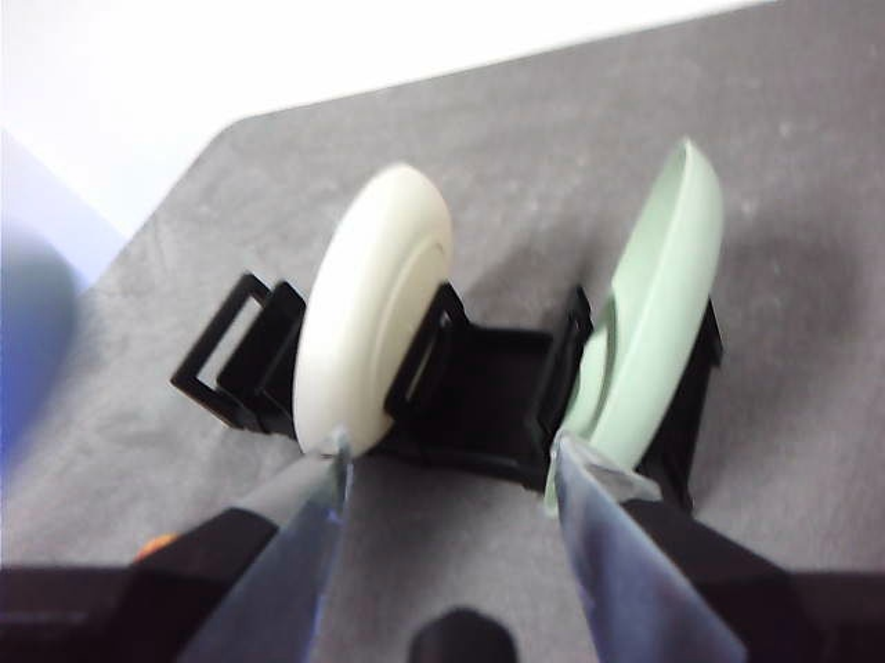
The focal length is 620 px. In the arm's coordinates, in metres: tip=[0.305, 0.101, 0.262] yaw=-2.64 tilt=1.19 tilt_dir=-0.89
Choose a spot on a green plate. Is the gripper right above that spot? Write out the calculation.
Green plate: pixel (649, 326)
Where the gripper would land: below the picture
Gap right in the picture ≈ 0.047 m
Gap up in the picture ≈ 0.088 m
Picture right, in the arm's axes = (cos(yaw), sin(yaw)) = (cos(-2.64), sin(-2.64)) = (-0.877, -0.481)
Picture up, in the arm's axes = (-sin(yaw), cos(yaw)) = (0.481, -0.877)
Move = gap right × picture right + gap up × picture up = 0.047 × (-0.877, -0.481) + 0.088 × (0.481, -0.877) = (0.001, -0.100) m
New position = tip + move = (0.305, 0.101) + (0.001, -0.100) = (0.306, 0.001) m
Distance to move = √(0.001² + (-0.100)²) = 0.100 m
Lined up (within 0.02 m)? 0.100 ≥ 0.02, so no
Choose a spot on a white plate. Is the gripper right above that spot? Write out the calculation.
White plate: pixel (374, 326)
Where the gripper would land: below the picture
Gap right in the picture ≈ -0.089 m
Gap up in the picture ≈ 0.164 m
Picture right, in the arm's axes = (cos(yaw), sin(yaw)) = (cos(-2.64), sin(-2.64)) = (-0.877, -0.481)
Picture up, in the arm's axes = (-sin(yaw), cos(yaw)) = (0.481, -0.877)
Move = gap right × picture right + gap up × picture up = -0.089 × (-0.877, -0.481) + 0.164 × (0.481, -0.877) = (0.157, -0.101) m
New position = tip + move = (0.305, 0.101) + (0.157, -0.101) = (0.462, 0.000) m
Distance to move = √(0.157² + (-0.101)²) = 0.187 m
Lined up (within 0.02 m)? 0.187 ≥ 0.02, so no
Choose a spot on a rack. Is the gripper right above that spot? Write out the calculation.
Rack: pixel (469, 394)
Where the gripper would land: below the picture
Gap right in the picture ≈ -0.084 m
Gap up in the picture ≈ 0.216 m
Picture right, in the arm's axes = (cos(yaw), sin(yaw)) = (cos(-2.64), sin(-2.64)) = (-0.877, -0.481)
Picture up, in the arm's axes = (-sin(yaw), cos(yaw)) = (0.481, -0.877)
Move = gap right × picture right + gap up × picture up = -0.084 × (-0.877, -0.481) + 0.216 × (0.481, -0.877) = (0.178, -0.149) m
New position = tip + move = (0.305, 0.101) + (0.178, -0.149) = (0.483, -0.048) m
Distance to move = √(0.178² + (-0.149)²) = 0.232 m
Lined up (within 0.02 m)? 0.232 ≥ 0.02, so no
